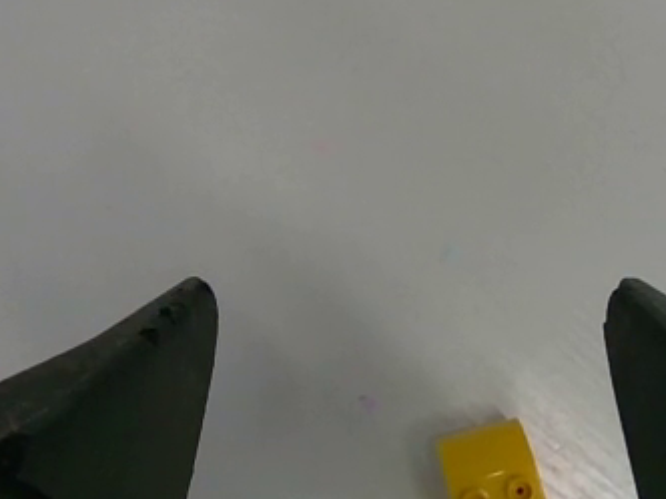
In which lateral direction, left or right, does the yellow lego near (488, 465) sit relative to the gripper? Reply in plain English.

Horizontally, the yellow lego near (488, 465) is offset from the gripper to the right.

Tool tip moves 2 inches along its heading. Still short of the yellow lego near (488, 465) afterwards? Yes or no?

No.

